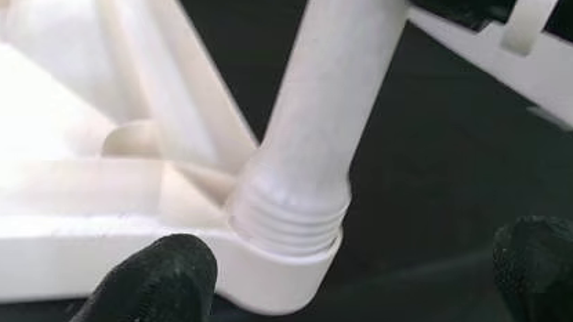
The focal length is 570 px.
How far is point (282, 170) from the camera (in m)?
0.247
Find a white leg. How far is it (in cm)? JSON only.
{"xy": [290, 202], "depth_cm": 25.1}
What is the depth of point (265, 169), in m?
0.251
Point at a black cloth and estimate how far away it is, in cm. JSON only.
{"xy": [431, 285], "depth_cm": 35.0}
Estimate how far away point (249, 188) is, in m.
0.256
